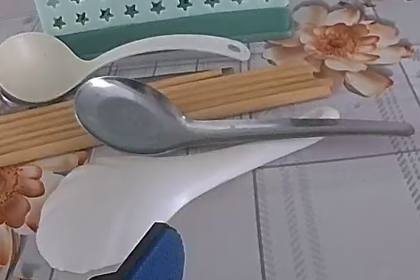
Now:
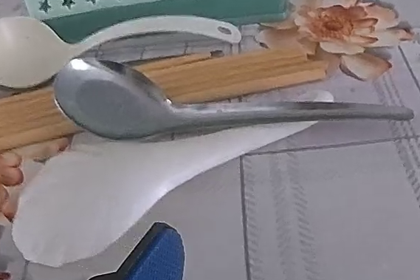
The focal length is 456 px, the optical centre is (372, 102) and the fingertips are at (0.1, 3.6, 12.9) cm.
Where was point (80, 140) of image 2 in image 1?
[99, 153]
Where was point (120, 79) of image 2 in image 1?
[138, 96]
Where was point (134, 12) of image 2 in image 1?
[147, 30]
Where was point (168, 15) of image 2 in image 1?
[180, 33]
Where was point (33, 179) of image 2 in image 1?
[54, 190]
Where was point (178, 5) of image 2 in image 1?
[189, 23]
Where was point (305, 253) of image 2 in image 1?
[316, 258]
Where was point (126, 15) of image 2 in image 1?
[139, 33]
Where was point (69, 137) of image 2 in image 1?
[87, 151]
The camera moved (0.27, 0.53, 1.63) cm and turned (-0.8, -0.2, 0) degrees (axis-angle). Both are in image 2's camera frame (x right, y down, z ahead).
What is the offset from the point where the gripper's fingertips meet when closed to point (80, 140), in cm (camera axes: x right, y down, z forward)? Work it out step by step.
Same point in image 1: (99, 153)
Lens distortion: too large to triangulate
Estimated depth ≈ 20.6 cm
Right of the camera ≈ -15.6 cm
Down from the camera ≈ 2.0 cm
Offset = (right, down, depth) − fingertips = (-15.6, 2.0, 20.6) − (0.1, 3.6, 12.9) = (-15.7, -1.6, 7.7) cm
Is that point where the fingertips would close? no
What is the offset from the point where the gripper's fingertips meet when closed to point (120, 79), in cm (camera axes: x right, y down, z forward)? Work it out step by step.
Same point in image 1: (138, 96)
Lens distortion: too large to triangulate
Estimated depth ≈ 20.2 cm
Right of the camera ≈ -12.6 cm
Down from the camera ≈ -1.2 cm
Offset = (right, down, depth) − fingertips = (-12.6, -1.2, 20.2) − (0.1, 3.6, 12.9) = (-12.7, -4.8, 7.3) cm
Is that point where the fingertips would close? no
